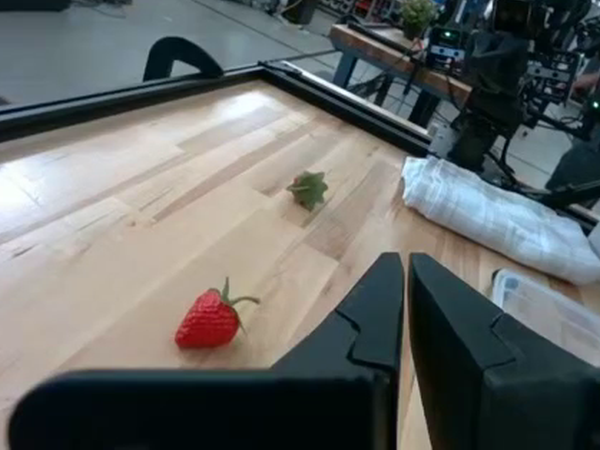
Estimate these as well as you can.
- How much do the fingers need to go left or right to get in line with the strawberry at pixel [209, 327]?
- left 0.105 m
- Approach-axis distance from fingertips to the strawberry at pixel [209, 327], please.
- 0.132 m
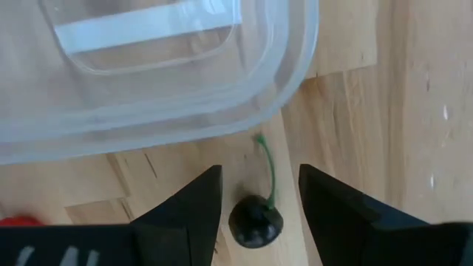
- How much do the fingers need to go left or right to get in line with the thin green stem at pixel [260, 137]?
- left 0.001 m
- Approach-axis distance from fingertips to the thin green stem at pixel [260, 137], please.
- 0.014 m
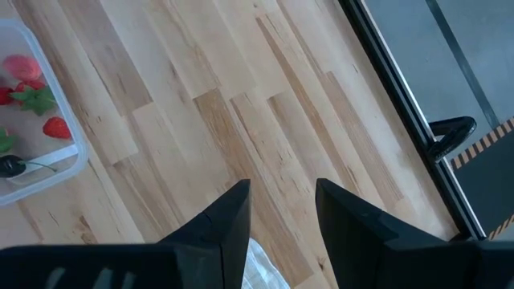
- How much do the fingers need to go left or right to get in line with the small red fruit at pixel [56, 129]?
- left 0.243 m
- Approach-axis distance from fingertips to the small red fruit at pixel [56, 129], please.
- 0.185 m
